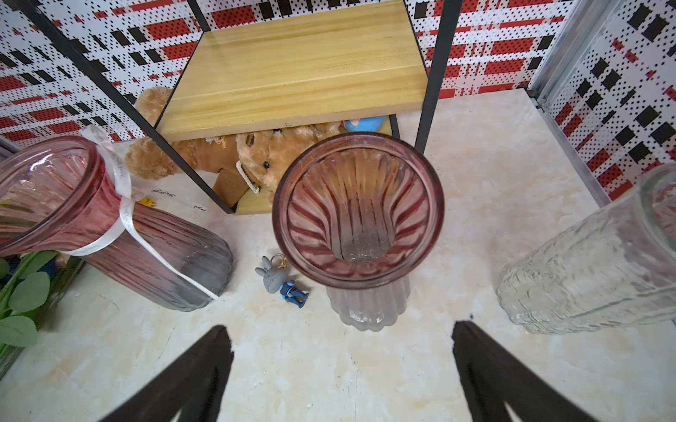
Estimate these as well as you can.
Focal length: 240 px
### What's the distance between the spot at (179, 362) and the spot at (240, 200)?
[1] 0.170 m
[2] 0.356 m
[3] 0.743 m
2

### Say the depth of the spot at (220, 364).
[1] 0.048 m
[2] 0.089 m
2

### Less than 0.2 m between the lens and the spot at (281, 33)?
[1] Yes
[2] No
2

